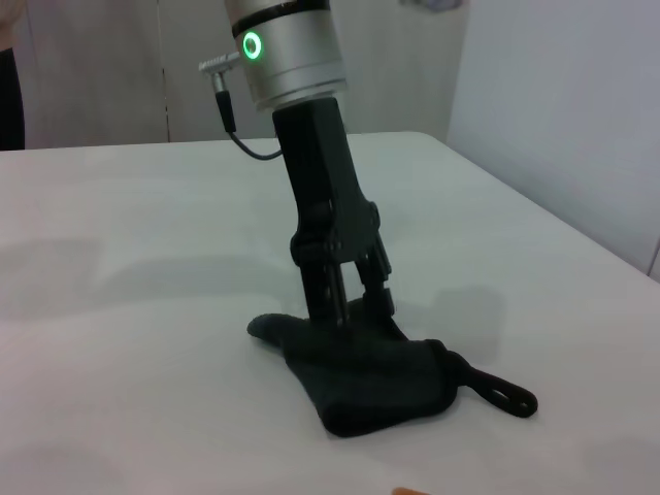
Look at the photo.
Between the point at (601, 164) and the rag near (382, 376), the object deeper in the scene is the point at (601, 164).
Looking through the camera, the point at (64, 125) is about 180.5 cm away.
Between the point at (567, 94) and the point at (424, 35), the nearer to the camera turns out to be the point at (567, 94).
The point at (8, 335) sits 41.0 cm from the camera.
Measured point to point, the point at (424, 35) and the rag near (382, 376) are 78.0 cm apart.
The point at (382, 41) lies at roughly 116.5 cm from the camera.
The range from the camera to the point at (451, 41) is 95.9 cm.
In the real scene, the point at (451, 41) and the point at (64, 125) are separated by 127.5 cm, point to point.
